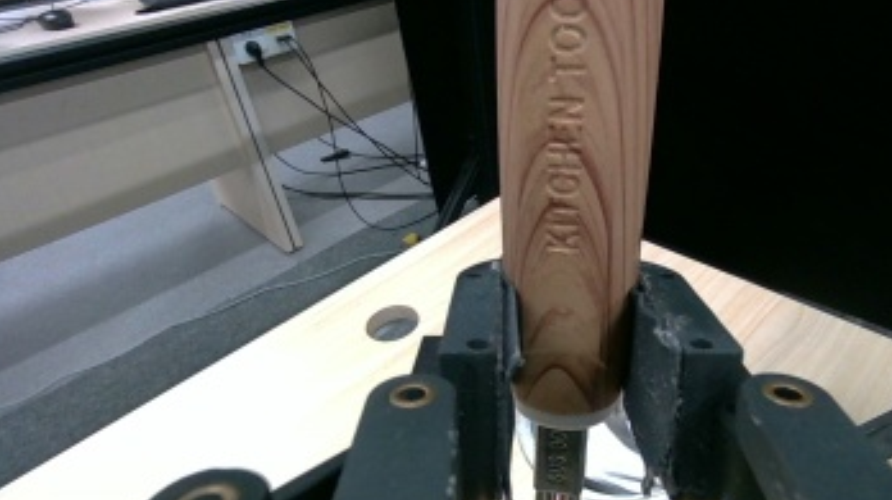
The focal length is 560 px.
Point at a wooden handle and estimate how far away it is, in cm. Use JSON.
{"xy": [578, 3], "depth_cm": 7.9}
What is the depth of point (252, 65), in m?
1.468
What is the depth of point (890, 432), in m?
0.311
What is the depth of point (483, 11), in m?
1.284
